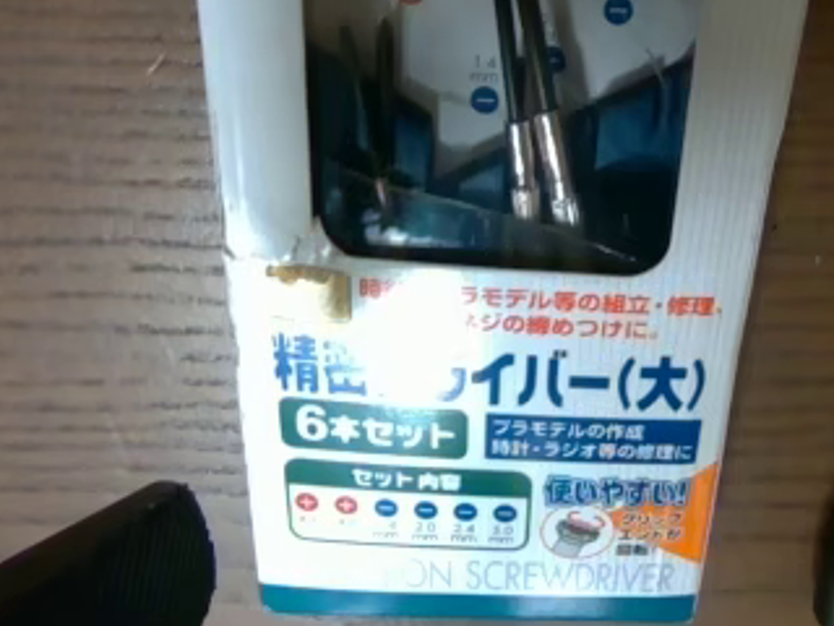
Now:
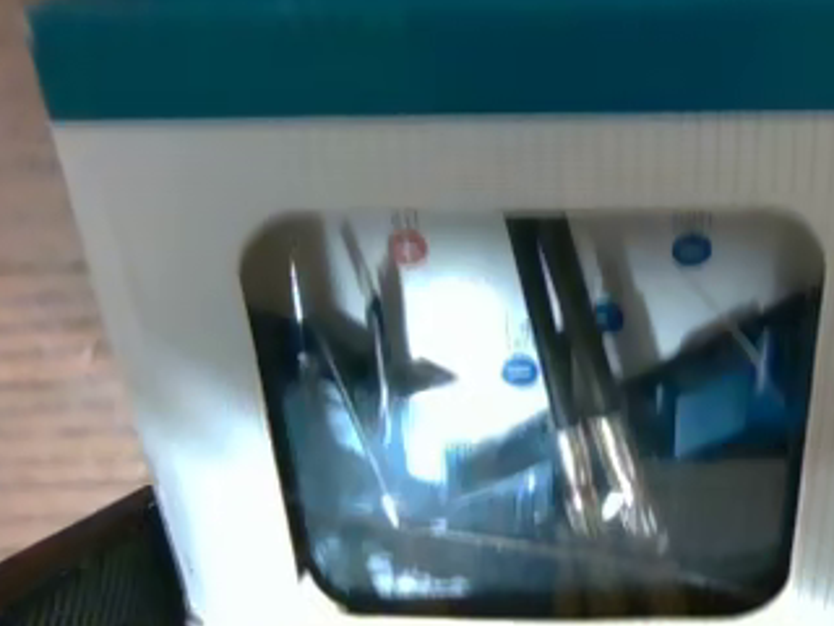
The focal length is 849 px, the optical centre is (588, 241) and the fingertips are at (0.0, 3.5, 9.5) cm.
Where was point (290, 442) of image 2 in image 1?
[319, 113]
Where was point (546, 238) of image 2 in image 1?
out of view
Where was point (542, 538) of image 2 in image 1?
[492, 208]
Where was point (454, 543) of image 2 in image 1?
[427, 204]
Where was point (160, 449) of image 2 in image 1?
[222, 106]
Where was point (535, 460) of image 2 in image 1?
[492, 164]
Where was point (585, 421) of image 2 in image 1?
[531, 118]
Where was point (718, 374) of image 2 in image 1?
[629, 110]
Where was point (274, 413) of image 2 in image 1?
[311, 83]
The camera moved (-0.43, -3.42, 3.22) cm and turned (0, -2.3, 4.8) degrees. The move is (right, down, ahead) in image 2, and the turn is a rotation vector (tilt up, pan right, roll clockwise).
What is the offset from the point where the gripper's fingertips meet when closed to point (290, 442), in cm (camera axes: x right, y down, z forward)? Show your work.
Match in image 1: (319, 113)
Lens distortion: small
With the camera's turn undone = (319, 113) rotated by (0, 2.3, -4.8) degrees = (346, 136)
Shift in y = 136 - 442 = -306 px
Pixels from centre = 136 - 241 = -105 px
Depth = (focal length * move down - pixels from centre * move ahead) / shift = (849 * (-3.42) - (-105) * 3.22) / (-306) = (-2903.58 - (-338.1)) / (-306) = -2565.48 / (-306) = 8.4 cm
Right of the camera = (x - centre x) * depth / focal length = (290 - 588) * 8.4 / 849 = -2.9 cm
Down from the camera = (y - centre y) * depth / focal length = (442 - 241) * 8.4 / 849 = 2.0 cm
Offset = (right, down, depth) - fingertips = (-2.9, 2.0, 8.4) - (0.0, 3.5, 9.5) = (-2.9, -1.5, -1.1) cm
Between the fingers? no
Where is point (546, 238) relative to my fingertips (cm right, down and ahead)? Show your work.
Match in image 1: out of view, so can't triangulate
Estimated depth: about 7.5 cm
Right of the camera = (x - centre x) * depth / focal length = (546 - 588) * 7.5 / 849 = -0.4 cm
Down from the camera = (y - centre y) * depth / focal length = (238 - 241) * 7.5 / 849 = 0.0 cm
Offset = (right, down, depth) - fingertips = (-0.4, 0.0, 7.5) - (0.0, 3.5, 9.5) = (-0.4, -3.5, -2.0) cm
Between the fingers? no
